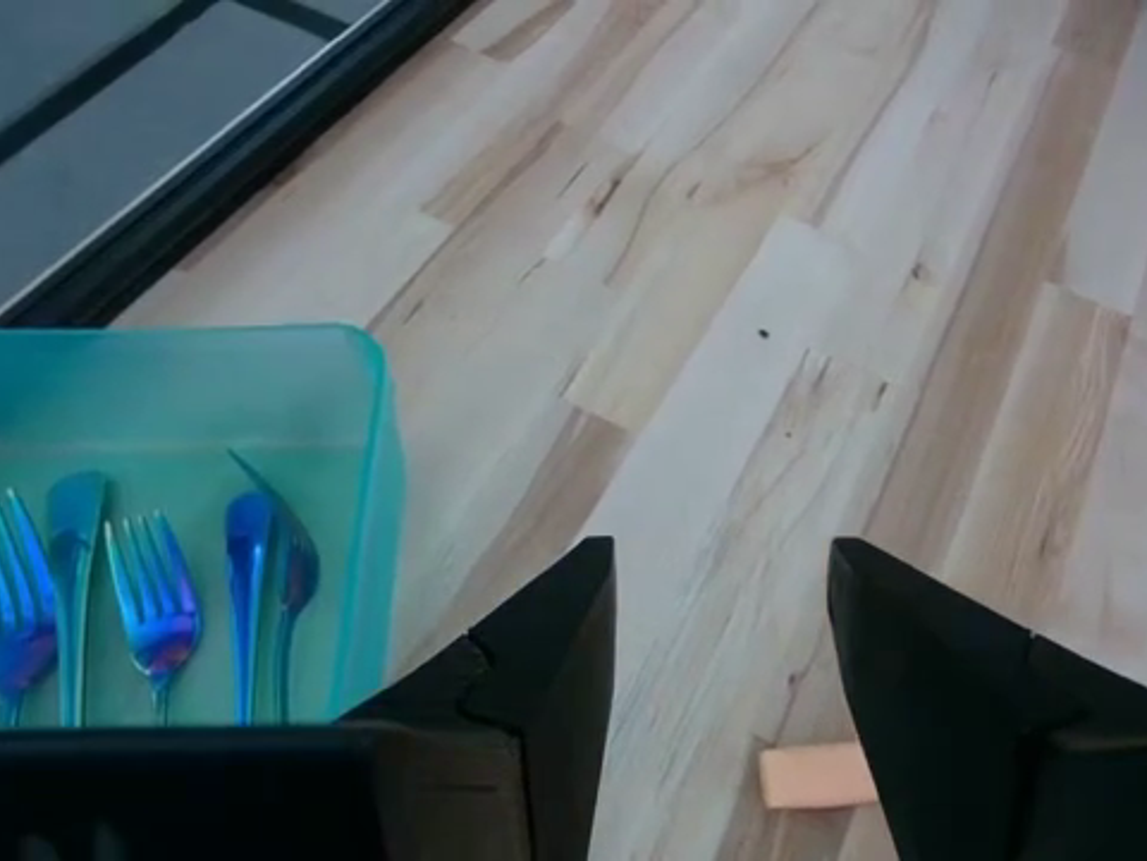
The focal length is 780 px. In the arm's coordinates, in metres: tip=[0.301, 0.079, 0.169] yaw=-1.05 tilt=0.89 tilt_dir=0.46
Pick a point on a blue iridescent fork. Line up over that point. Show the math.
Blue iridescent fork: pixel (149, 570)
Going straight down, the gripper lands at: (648, 761)
Error right in the picture: about -0.185 m
Error up in the picture: about 0.062 m
Picture right, in the arm's axes = (cos(yaw), sin(yaw)) = (cos(-1.05), sin(-1.05)) = (0.498, -0.867)
Picture up, in the arm's axes = (-sin(yaw), cos(yaw)) = (0.867, 0.498)
Move = error right * picture right + error up * picture up = -0.185 * (0.498, -0.867) + 0.062 * (0.867, 0.498) = (-0.038, 0.191) m
New position = tip + move = (0.301, 0.079) + (-0.038, 0.191) = (0.263, 0.270) m
Length of the move = sqrt((-0.038)^2 + 0.191^2) = 0.195 m
Lined up to begin with (within 0.02 m)? 0.195 >= 0.02, so no
